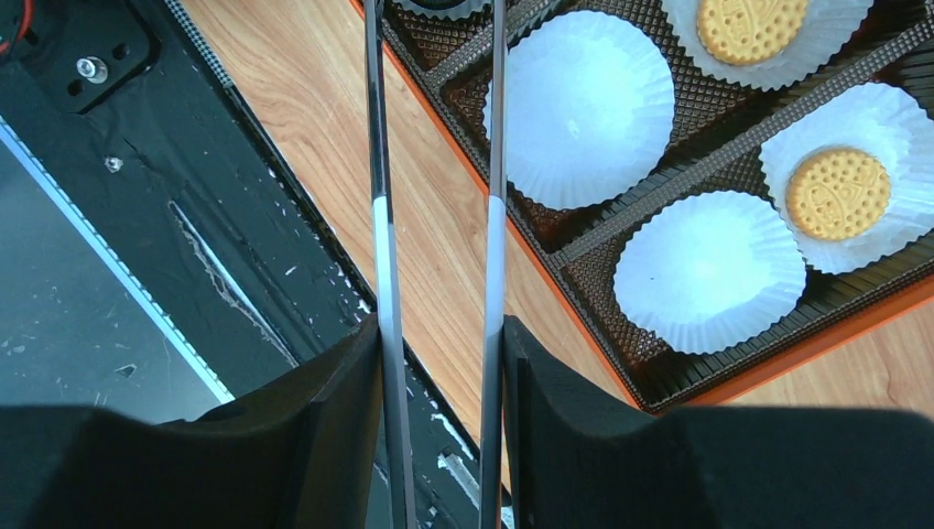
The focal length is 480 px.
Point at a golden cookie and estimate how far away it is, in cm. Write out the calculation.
Location: (838, 195)
Edge pixels: (838, 149), (838, 239)
Size in the image = 239 − 149 = 90 px
Real size ≈ 4.8 cm
Depth = focal length × real size / size in the image = 480 × 4.8 / 90 = 25.6 cm
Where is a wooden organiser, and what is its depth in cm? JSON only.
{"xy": [730, 116], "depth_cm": 23.3}
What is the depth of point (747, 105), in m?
0.23
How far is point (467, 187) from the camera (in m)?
0.27
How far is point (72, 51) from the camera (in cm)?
25.7
